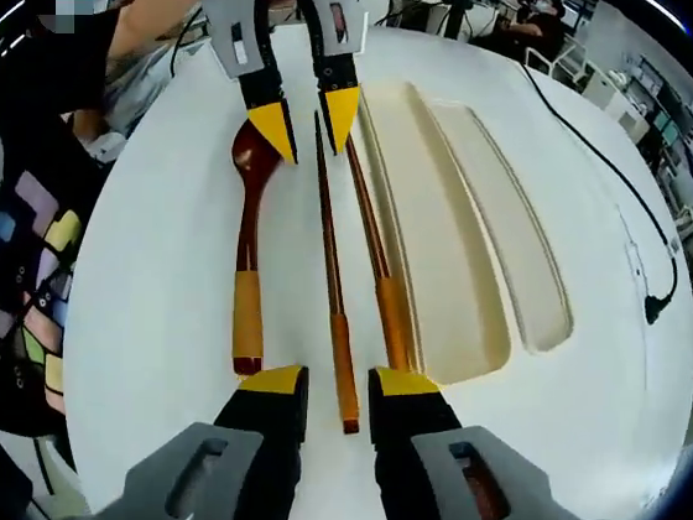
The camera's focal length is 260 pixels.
Between pixel (160, 211) and pixel (206, 66), the one closer to the camera is pixel (160, 211).
The distance between the lens and pixel (123, 230) is 143 millimeters.
Pixel (308, 66) lies at a distance from the tray-like cutlery case @ (441, 251) of about 250 millimeters.
